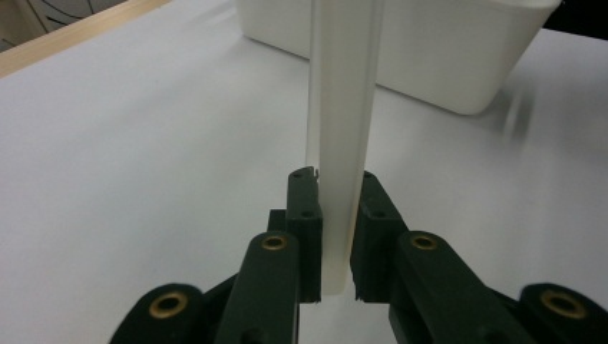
Point <195, 294> is how far from the camera? A rough figure will do.
6 centimetres
For this image, determine the depth of the case near <344, 108>. A rough figure will do.
7 centimetres
In this photo, does point <399, 275> lie less than 4 centimetres from the point the shot was taken from? Answer yes or no.
no
What's the camera depth reading for the white bin near <443, 49>? A rough figure will do.
24 centimetres
